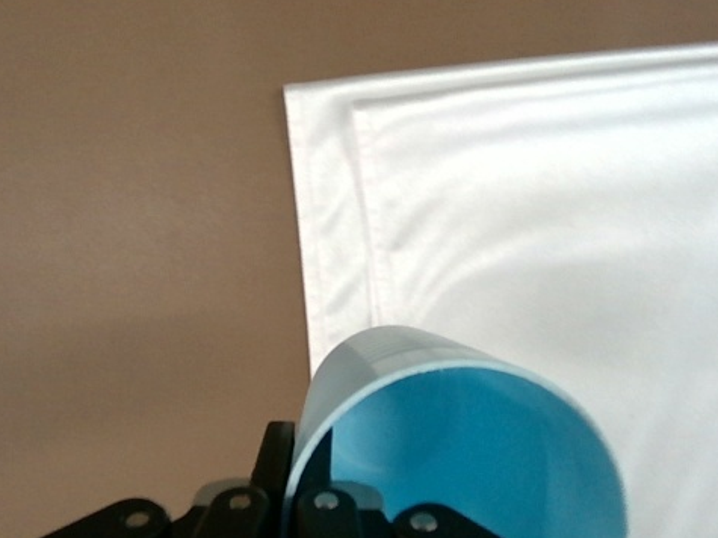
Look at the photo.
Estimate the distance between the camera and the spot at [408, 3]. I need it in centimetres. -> Approx. 38.1 cm
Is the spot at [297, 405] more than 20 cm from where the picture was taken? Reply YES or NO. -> YES
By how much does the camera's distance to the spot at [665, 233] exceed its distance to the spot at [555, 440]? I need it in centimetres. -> Approx. 23.5 cm
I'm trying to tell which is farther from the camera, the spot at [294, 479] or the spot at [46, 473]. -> The spot at [46, 473]
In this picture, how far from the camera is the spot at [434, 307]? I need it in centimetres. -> Approx. 39.5 cm
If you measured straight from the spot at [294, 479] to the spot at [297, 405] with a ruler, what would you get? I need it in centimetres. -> Approx. 27.6 cm
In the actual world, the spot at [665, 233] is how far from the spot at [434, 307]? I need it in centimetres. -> Approx. 16.3 cm
